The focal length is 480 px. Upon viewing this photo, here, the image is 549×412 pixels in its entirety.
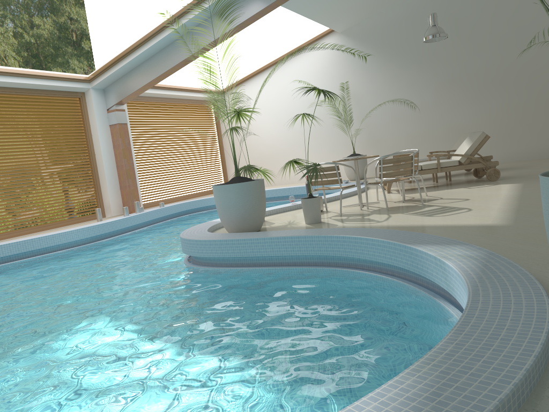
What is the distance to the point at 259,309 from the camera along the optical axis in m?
3.68

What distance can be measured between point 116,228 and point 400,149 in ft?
25.8

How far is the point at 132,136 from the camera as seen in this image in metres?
12.7

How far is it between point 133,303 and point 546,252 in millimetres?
3390

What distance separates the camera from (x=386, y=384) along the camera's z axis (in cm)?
161

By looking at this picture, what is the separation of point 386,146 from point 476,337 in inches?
469

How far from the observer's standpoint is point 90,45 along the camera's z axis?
2227 centimetres

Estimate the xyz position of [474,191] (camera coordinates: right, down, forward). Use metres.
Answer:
(2.96, -0.21, 7.04)

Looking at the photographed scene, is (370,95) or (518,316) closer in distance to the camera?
(518,316)

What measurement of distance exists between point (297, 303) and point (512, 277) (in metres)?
1.64

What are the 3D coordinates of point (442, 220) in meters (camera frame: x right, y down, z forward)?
(1.76, 0.16, 5.01)

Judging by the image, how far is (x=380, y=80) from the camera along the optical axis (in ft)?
43.2

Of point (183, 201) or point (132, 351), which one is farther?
point (183, 201)

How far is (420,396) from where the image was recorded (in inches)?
59.3

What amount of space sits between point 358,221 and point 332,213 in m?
1.06

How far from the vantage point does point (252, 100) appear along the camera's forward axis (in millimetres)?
15193

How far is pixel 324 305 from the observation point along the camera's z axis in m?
3.57

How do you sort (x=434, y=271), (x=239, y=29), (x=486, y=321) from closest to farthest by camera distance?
(x=486, y=321) < (x=434, y=271) < (x=239, y=29)

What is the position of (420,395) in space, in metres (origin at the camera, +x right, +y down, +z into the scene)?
(0.46, 0.60, 1.51)

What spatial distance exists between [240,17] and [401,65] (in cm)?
536

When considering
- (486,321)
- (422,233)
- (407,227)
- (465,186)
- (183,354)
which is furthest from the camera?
(465,186)

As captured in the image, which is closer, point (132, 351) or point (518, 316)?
point (518, 316)

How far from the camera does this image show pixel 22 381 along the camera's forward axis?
291 centimetres
